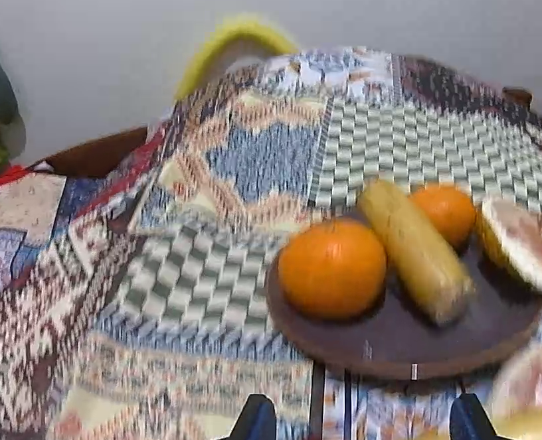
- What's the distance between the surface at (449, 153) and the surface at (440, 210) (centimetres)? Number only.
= 17.1
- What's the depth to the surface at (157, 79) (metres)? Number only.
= 1.370
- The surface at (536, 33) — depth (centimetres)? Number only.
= 124.3
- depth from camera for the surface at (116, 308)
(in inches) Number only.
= 10.0
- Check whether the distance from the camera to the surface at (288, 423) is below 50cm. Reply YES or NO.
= YES.
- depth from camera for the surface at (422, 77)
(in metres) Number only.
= 0.548
